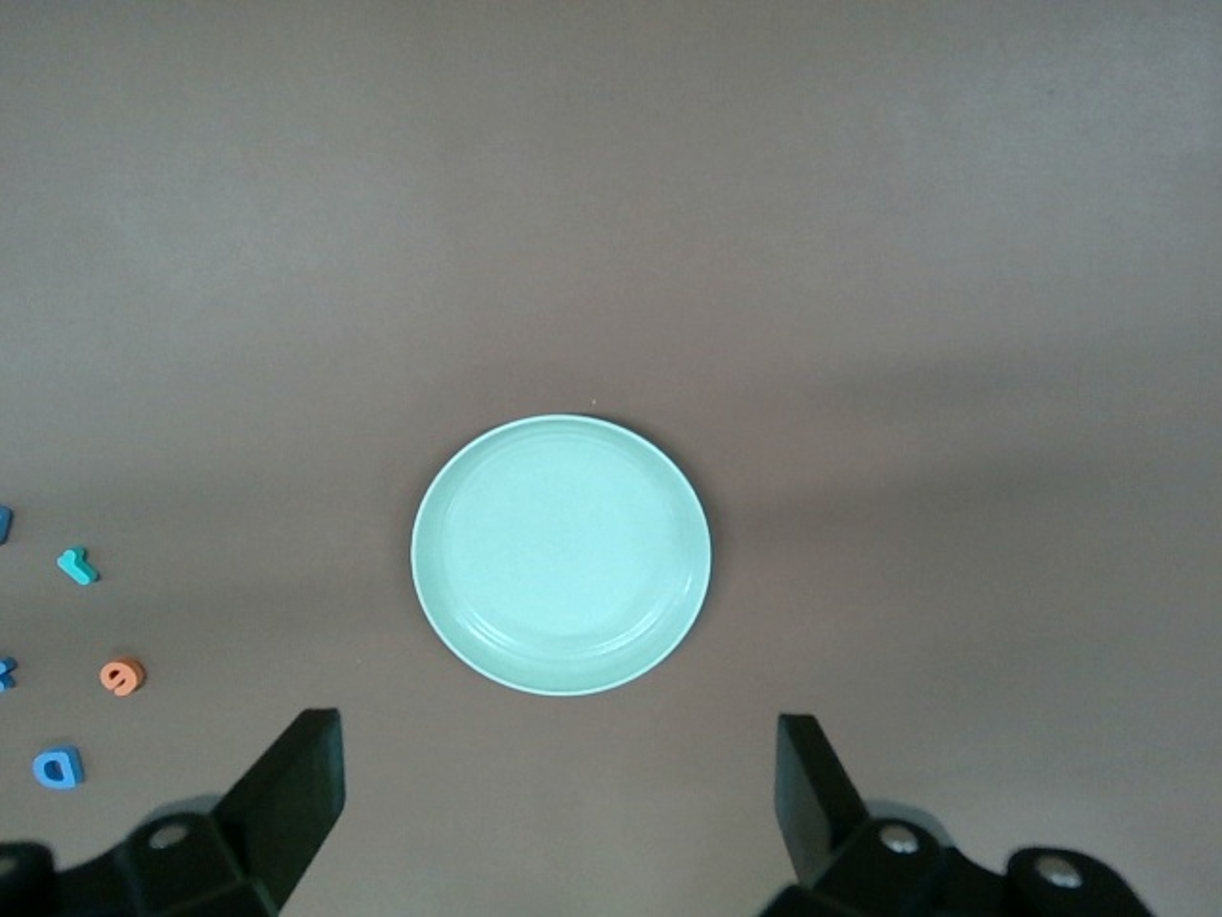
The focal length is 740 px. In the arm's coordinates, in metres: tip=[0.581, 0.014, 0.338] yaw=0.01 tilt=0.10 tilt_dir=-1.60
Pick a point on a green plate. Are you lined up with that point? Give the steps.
Green plate: pixel (562, 554)
Where the gripper would land: (595, 445)
Error right in the image: about -0.024 m
Error up in the image: about -0.077 m
Image right, in the arm's axes = (cos(yaw), sin(yaw)) = (cos(0.01), sin(0.01)) = (1.000, 0.010)
Image up, in the arm's axes = (-sin(yaw), cos(yaw)) = (-0.010, 1.000)
Move = error right * image right + error up * image up = -0.024 * (1.000, 0.010) + (-0.077) * (-0.010, 1.000) = (-0.023, -0.077) m
New position = tip + move = (0.581, 0.014) + (-0.023, -0.077) = (0.558, -0.063) m
Distance to move = sqrt((-0.023)^2 + (-0.077)^2) = 0.080 m
Lined up (within 0.02 m)? 0.080 >= 0.02, so no
